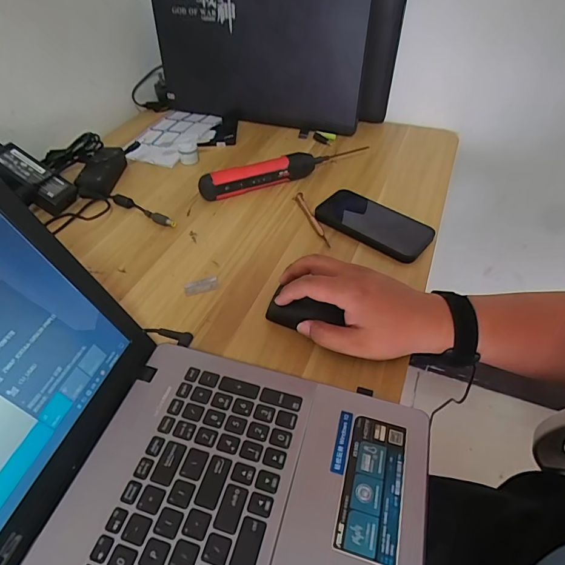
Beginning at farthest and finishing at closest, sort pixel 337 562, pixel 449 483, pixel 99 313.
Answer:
pixel 449 483 → pixel 99 313 → pixel 337 562

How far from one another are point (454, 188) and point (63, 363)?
2.166 ft

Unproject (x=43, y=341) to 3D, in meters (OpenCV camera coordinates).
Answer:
(-0.178, 0.044, 0.293)

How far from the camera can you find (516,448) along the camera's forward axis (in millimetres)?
968

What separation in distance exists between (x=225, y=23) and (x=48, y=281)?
1.792 feet

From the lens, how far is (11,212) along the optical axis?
0.282 m

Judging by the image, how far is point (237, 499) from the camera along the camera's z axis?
28.1 cm

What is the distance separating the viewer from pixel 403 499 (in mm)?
282

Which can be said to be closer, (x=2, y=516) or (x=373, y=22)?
(x=2, y=516)

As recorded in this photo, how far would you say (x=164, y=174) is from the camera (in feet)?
2.058

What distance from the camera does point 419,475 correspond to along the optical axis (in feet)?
0.954

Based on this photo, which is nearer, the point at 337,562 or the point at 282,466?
the point at 337,562

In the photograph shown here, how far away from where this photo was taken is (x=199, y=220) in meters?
0.536

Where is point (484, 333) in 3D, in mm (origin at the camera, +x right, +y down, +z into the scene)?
(188, 47, 365)

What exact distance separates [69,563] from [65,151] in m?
0.548

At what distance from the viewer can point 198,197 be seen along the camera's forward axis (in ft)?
1.856

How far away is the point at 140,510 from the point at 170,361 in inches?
4.80

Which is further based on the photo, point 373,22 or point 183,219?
point 373,22

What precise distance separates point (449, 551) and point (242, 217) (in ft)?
1.445

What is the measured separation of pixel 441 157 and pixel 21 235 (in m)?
0.598

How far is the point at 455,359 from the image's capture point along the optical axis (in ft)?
1.220

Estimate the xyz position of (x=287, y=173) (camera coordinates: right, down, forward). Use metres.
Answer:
(0.008, -0.159, 0.574)

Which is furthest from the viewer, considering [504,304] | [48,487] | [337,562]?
[504,304]
